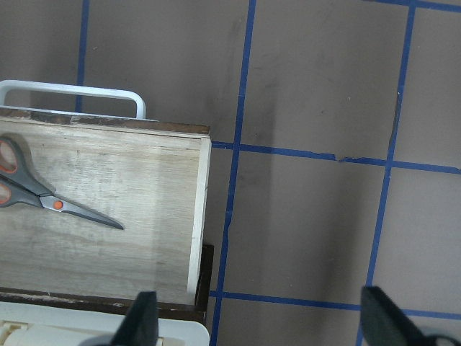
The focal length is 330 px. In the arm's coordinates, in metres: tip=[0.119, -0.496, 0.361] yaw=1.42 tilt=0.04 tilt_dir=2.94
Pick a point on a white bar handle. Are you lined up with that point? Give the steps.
White bar handle: pixel (7, 86)
Where the gripper would land: (240, 197)
Error right in the image ≈ -0.261 m
Error up in the image ≈ 0.147 m
Image right, in the arm's axes = (cos(yaw), sin(yaw)) = (cos(1.42), sin(1.42)) = (0.150, 0.989)
Image up, in the arm's axes = (-sin(yaw), cos(yaw)) = (-0.989, 0.150)
Move = error right × image right + error up × image up = -0.261 × (0.150, 0.989) + 0.147 × (-0.989, 0.150) = (-0.185, -0.236) m
Target = tip + move = (0.119, -0.496) + (-0.185, -0.236) = (-0.066, -0.732) m
Distance to move = √((-0.185)² + (-0.236)²) = 0.300 m
Lined up (within 0.02 m)? 0.300 ≥ 0.02, so no
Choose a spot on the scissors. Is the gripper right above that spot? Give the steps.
Scissors: pixel (19, 187)
Where the gripper would land: (240, 197)
Error right in the image ≈ -0.266 m
Error up in the image ≈ 0.031 m
Image right, in the arm's axes = (cos(yaw), sin(yaw)) = (cos(1.42), sin(1.42)) = (0.150, 0.989)
Image up, in the arm's axes = (-sin(yaw), cos(yaw)) = (-0.989, 0.150)
Move = error right × image right + error up × image up = -0.266 × (0.150, 0.989) + 0.031 × (-0.989, 0.150) = (-0.071, -0.258) m
Target = tip + move = (0.119, -0.496) + (-0.071, -0.258) = (0.048, -0.754) m
Distance to move = √((-0.071)² + (-0.258)²) = 0.268 m
Lined up (within 0.02 m)? 0.268 ≥ 0.02, so no
